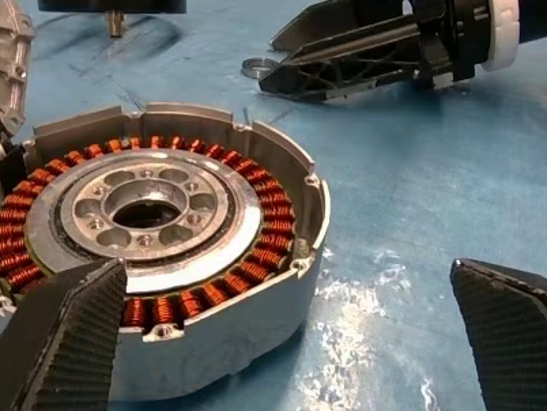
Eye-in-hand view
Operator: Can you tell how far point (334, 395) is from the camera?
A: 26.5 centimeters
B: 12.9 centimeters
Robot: B
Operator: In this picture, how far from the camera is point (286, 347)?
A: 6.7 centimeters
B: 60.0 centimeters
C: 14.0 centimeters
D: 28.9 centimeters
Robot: C
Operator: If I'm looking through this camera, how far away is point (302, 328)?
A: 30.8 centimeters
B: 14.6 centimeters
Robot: B
